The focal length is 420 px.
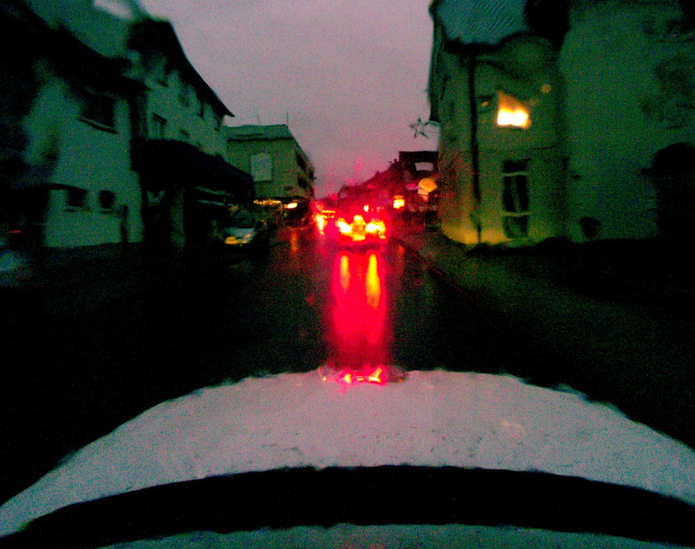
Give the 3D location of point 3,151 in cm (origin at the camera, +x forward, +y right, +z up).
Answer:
(1151, -930, 334)

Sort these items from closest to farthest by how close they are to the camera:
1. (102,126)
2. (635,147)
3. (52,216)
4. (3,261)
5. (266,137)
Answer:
(3,261) → (635,147) → (52,216) → (102,126) → (266,137)

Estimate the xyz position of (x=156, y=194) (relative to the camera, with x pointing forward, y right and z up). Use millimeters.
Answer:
(18062, -8107, 3429)

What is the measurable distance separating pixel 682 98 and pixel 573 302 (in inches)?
453

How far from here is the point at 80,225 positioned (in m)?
14.5

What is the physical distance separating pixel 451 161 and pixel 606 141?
5.24 metres

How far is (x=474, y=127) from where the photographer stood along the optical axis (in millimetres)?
13137

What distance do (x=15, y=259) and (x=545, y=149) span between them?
13.6 meters

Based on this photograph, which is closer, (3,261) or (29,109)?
(3,261)

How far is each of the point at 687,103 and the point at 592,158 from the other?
3.85 metres

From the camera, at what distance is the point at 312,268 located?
11190 mm

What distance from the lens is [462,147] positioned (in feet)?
43.9

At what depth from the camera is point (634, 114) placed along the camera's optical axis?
12.0m

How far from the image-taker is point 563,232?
13.3m

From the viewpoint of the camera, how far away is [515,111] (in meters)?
13.1

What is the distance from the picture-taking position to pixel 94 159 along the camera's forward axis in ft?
49.2

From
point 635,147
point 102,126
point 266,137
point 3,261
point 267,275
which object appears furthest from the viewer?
point 266,137

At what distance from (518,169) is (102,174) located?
14.9 meters

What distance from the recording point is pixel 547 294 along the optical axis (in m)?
6.90

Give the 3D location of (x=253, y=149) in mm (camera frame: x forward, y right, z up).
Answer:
(53050, -12001, 15976)

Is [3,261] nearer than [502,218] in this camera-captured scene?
Yes

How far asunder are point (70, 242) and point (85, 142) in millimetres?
3447

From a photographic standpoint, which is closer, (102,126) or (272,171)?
(102,126)
